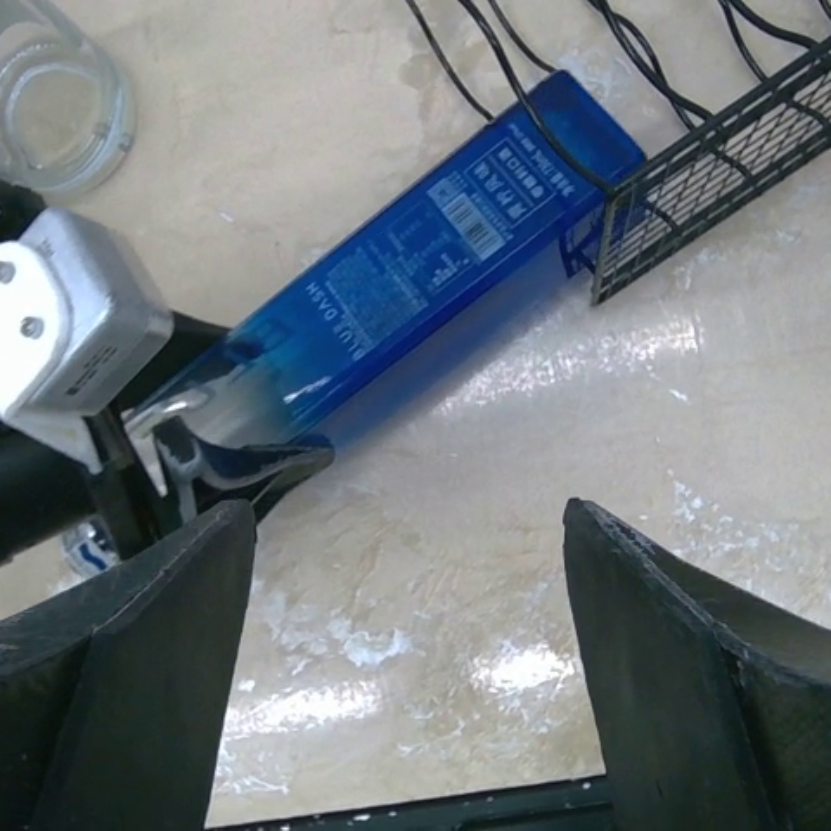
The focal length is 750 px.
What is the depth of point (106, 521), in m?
0.263
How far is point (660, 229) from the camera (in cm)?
32.6
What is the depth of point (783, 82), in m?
0.228
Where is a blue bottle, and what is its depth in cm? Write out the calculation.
Location: (476, 243)
Endpoints: (324, 258), (428, 388)
Size in pixels = √((428 - 324)² + (388 - 258)²) = 166 px
True size ≈ 7.3 cm
Depth = focal length · true size / size in pixels = 750 · 7.3 / 166 = 33.0 cm
